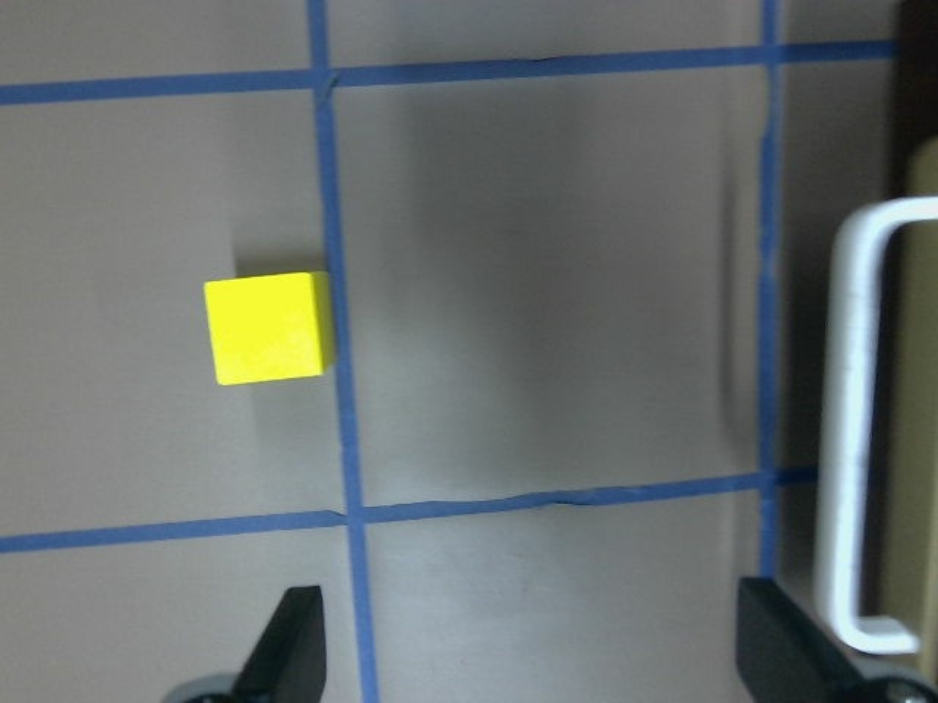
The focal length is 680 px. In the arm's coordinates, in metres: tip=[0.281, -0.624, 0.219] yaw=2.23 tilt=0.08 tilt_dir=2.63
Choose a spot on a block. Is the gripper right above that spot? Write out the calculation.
Block: at (268, 321)
Going straight down, the gripper lands at: (468, 424)
Gap right in the picture: about -0.096 m
Gap up in the picture: about 0.063 m
Picture right, in the arm's axes = (cos(yaw), sin(yaw)) = (cos(2.23), sin(2.23)) = (-0.612, 0.790)
Picture up, in the arm's axes = (-sin(yaw), cos(yaw)) = (-0.790, -0.612)
Move = gap right * picture right + gap up * picture up = -0.096 * (-0.612, 0.790) + 0.063 * (-0.790, -0.612) = (0.009, -0.114) m
New position = tip + move = (0.281, -0.624) + (0.009, -0.114) = (0.290, -0.738) m
Length of the move = sqrt(0.009^2 + (-0.114)^2) = 0.114 m
Lined up (within 0.02 m)? 0.114 >= 0.02, so no
